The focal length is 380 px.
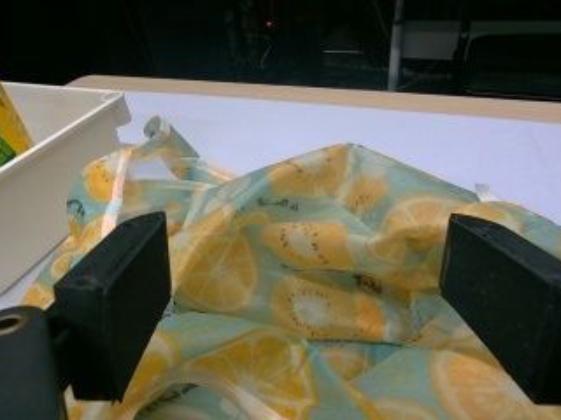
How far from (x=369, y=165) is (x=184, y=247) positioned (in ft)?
0.302

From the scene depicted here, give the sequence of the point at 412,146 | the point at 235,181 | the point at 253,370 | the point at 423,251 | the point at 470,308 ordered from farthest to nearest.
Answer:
the point at 412,146
the point at 235,181
the point at 423,251
the point at 253,370
the point at 470,308

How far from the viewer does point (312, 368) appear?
4.95 inches

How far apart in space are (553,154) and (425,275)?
0.243 m

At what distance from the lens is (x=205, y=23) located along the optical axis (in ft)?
4.847

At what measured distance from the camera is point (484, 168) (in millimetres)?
319

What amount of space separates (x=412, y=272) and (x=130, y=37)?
1.594 m

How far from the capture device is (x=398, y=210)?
0.498ft

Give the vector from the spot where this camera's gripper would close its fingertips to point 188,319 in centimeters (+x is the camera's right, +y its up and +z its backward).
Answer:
(-3.6, -2.9, -1.1)

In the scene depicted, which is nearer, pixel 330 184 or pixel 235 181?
pixel 330 184

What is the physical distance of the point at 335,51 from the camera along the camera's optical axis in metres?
2.036

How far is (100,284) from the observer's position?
63 millimetres

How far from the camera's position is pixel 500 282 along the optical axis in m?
0.077

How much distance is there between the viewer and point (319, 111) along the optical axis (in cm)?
42.3

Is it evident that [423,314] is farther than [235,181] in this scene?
No

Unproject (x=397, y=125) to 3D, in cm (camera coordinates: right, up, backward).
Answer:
(11.7, 8.6, -38.7)

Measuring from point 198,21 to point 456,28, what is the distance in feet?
3.219

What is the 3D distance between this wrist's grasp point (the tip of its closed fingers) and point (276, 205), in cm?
7.3

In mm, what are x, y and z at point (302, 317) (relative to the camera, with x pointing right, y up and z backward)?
(11, -56, -199)

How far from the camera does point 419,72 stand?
1678mm

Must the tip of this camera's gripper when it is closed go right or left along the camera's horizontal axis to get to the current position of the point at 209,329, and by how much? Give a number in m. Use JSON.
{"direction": "left", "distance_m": 0.029}

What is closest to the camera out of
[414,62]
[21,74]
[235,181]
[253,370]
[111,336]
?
[111,336]

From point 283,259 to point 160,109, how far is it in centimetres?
35.3

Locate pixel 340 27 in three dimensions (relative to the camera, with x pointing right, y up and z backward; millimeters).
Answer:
(312, 949, -1973)

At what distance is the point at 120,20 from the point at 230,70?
456 millimetres

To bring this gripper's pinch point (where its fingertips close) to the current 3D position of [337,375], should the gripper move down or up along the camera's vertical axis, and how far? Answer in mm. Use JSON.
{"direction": "down", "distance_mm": 47}

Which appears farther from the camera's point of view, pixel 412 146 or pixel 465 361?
pixel 412 146
